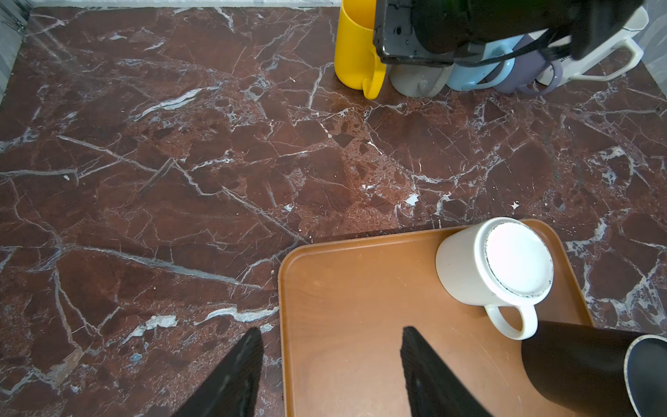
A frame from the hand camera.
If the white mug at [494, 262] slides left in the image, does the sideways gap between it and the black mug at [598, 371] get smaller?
No
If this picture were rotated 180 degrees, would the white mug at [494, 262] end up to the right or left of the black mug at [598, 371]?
Right
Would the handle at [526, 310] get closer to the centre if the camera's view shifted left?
No
